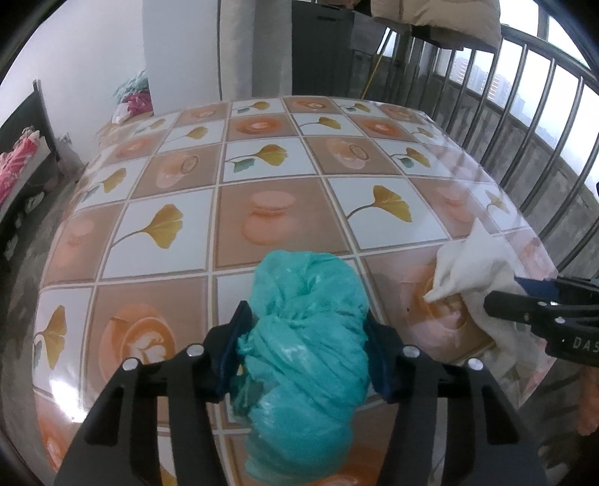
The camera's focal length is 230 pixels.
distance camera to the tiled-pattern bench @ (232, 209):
18.0 cm.
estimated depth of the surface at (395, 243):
16.8 cm.
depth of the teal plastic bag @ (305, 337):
8.4 cm.
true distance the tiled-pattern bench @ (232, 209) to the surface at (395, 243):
13.2 cm.
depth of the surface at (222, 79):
62.3 cm.
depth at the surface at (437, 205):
20.5 cm.
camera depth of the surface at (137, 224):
16.5 cm.
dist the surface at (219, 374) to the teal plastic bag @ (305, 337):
3.5 cm.
